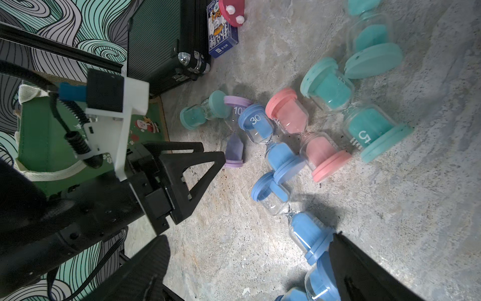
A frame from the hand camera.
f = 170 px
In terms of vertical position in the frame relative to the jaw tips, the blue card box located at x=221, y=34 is further up.
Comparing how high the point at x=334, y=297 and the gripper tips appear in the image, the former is lower.
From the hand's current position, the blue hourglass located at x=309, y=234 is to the right.
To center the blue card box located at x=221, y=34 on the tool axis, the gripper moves 0.044 meters left and 0.124 meters up.
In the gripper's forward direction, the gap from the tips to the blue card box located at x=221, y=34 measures 0.290 meters.
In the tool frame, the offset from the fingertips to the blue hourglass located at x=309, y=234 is 0.070 meters right, 0.072 meters down and 0.063 meters forward.
